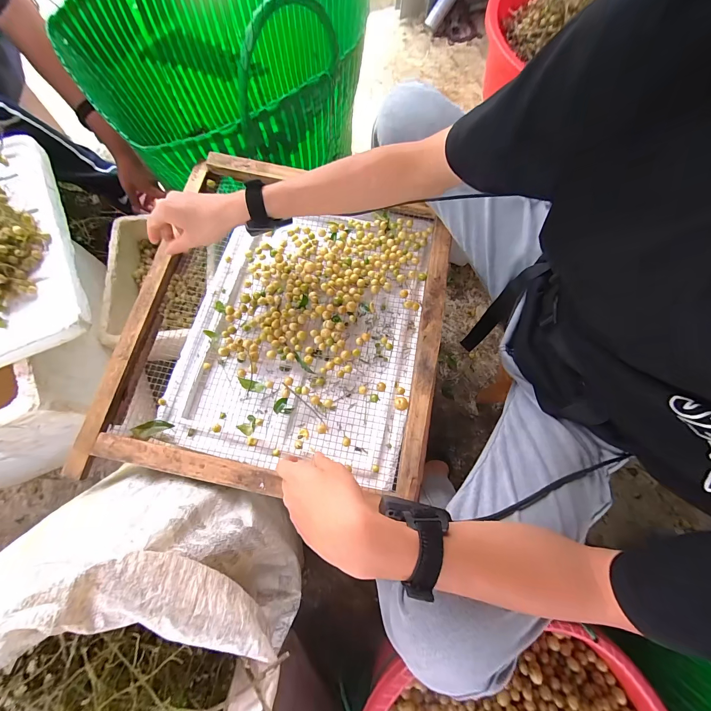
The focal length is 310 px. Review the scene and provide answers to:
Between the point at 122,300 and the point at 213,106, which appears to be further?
the point at 213,106

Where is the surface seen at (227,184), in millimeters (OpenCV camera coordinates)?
(-248, -332, 599)

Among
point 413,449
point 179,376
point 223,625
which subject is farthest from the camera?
point 179,376

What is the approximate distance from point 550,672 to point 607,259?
62.5cm

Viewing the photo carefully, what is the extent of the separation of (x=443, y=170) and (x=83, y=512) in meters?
0.615

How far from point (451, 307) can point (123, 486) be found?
2.829 feet

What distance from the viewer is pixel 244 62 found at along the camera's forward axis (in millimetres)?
527

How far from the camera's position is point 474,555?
255 mm

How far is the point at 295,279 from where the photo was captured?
544mm

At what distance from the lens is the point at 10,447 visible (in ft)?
1.852

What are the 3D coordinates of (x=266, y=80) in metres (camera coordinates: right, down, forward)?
(-0.317, -0.976, 1.094)

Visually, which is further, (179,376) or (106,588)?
(179,376)

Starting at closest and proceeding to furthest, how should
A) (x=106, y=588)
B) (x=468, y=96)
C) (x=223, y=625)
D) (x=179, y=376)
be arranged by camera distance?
(x=106, y=588) < (x=223, y=625) < (x=179, y=376) < (x=468, y=96)

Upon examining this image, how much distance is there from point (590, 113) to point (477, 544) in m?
0.322

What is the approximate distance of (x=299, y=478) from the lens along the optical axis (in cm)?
29.3

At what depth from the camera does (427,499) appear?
19.87 inches

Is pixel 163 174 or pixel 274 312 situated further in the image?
pixel 163 174

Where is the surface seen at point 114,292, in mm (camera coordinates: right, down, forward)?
(-596, -155, 763)

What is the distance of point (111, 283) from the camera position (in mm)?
767

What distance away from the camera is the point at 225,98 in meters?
1.064

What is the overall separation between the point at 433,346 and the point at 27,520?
3.498 ft

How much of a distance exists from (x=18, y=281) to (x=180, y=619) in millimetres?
583

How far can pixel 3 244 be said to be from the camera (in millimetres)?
500
